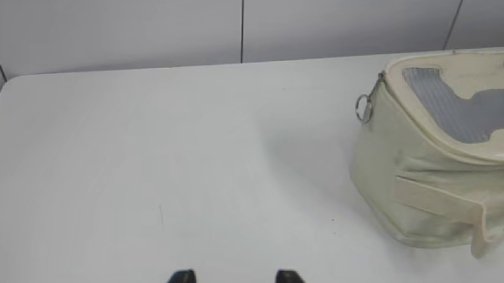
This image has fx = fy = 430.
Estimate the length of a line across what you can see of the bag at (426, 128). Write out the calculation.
True size ≈ 19.5 cm
Endpoints: (426, 54), (426, 247)
Size in the image = 247 − 54 = 193 px
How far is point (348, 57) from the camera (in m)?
0.723
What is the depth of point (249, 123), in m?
0.612
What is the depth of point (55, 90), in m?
0.697
